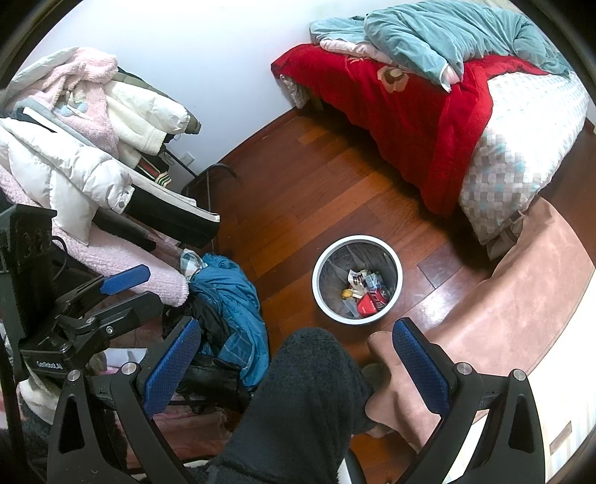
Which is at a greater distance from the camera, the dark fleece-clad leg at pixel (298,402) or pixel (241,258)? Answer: pixel (241,258)
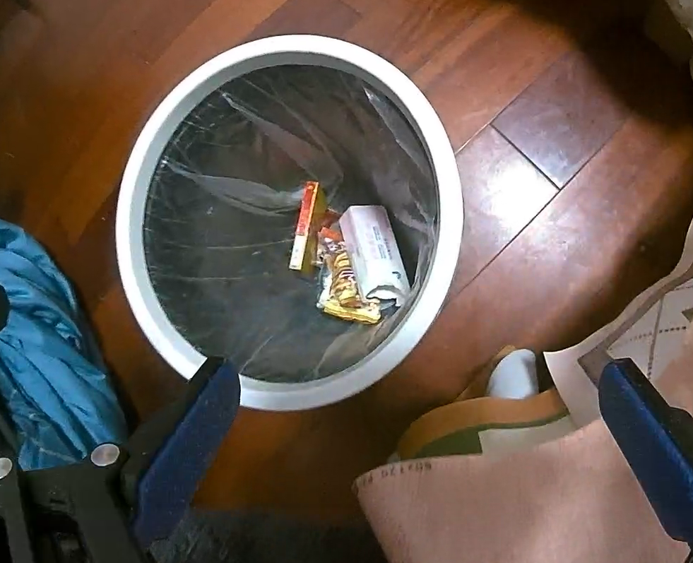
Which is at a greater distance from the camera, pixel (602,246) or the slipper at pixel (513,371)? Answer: pixel (602,246)
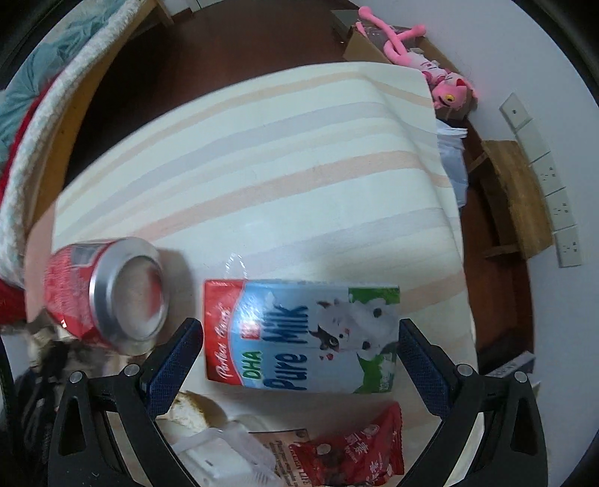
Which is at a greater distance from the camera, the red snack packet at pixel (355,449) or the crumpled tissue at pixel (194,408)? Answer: the crumpled tissue
